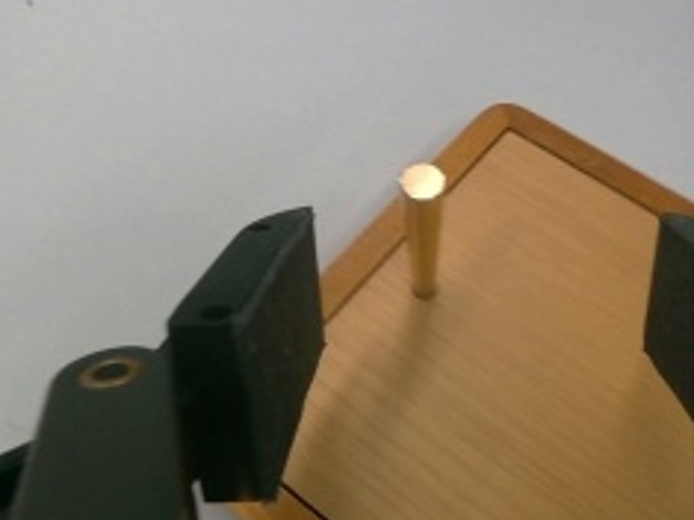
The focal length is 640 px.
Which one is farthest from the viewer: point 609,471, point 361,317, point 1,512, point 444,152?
point 444,152

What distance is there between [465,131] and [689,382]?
0.11 metres

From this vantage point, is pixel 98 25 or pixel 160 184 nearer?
pixel 160 184

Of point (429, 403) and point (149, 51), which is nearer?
point (429, 403)

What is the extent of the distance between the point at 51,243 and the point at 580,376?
0.14m

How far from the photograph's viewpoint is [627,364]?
150 millimetres

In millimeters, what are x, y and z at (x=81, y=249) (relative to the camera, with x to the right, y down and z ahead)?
(-68, -3, 179)

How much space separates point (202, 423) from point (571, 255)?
0.12 meters

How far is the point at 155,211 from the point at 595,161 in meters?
0.12

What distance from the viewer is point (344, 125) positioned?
0.20 m

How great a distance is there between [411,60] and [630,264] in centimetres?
9.8

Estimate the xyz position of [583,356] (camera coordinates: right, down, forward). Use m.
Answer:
(0.059, 0.024, 0.152)

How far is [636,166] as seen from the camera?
0.601 ft

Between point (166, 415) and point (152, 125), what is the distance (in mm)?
152

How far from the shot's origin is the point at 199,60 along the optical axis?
21.4cm

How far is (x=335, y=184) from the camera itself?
18.6 cm

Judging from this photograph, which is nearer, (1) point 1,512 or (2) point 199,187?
(1) point 1,512

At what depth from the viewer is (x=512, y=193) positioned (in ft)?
0.58

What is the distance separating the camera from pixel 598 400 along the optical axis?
14.6cm

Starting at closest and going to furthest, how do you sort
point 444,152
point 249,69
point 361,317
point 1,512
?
point 1,512
point 361,317
point 444,152
point 249,69

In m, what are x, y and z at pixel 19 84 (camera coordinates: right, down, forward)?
(-0.098, -0.053, 0.212)

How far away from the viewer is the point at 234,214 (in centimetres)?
18.2

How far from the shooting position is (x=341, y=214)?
180 mm
